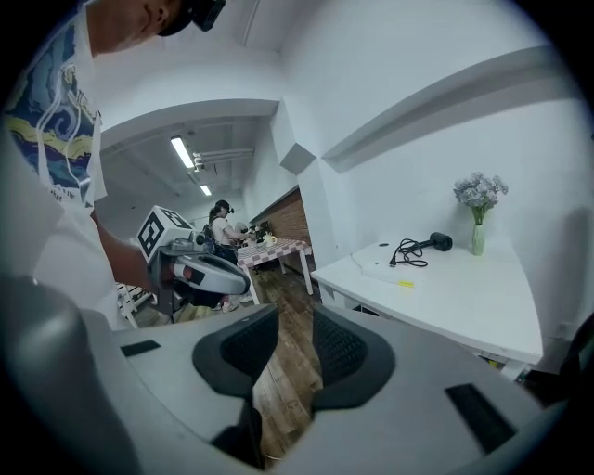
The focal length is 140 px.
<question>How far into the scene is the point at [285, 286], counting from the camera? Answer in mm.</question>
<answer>2352 mm</answer>
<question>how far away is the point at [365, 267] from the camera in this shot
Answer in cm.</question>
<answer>55.2 cm</answer>
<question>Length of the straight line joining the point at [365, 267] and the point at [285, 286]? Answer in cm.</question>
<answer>201.0 cm</answer>
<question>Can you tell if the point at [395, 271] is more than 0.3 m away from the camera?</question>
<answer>yep</answer>
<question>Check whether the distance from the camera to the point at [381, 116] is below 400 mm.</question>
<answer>nope</answer>
